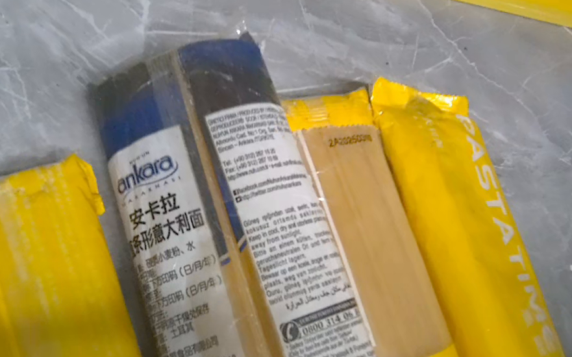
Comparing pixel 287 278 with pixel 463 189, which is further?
pixel 463 189

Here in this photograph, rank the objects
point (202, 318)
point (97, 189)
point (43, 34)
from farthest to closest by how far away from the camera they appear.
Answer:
point (43, 34), point (97, 189), point (202, 318)

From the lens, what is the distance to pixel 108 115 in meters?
0.18

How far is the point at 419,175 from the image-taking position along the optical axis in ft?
0.76

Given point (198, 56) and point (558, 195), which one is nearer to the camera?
point (198, 56)

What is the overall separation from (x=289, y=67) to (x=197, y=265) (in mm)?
141

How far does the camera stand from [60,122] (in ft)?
0.62

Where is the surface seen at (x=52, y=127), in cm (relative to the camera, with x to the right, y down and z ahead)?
(-10.6, -2.1, 18.7)

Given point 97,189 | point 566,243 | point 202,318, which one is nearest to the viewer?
point 202,318

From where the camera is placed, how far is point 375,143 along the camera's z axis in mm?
230

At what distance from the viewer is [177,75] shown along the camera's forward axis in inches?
7.25

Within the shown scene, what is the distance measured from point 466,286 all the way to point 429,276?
0.02m

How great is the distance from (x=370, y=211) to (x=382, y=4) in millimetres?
166

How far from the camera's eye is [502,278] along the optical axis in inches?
8.99

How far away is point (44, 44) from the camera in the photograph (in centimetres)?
20.1

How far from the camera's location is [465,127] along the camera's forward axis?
0.27 meters

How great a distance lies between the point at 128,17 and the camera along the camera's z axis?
227mm

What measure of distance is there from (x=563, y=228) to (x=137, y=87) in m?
0.28

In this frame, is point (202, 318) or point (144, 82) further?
point (144, 82)

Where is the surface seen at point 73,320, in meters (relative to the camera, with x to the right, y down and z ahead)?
(-0.074, 0.046, 0.136)

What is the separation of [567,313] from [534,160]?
0.10m

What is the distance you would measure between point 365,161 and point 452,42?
0.526 ft

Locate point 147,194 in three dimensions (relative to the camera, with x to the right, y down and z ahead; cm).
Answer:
(-5.6, 0.6, 16.7)
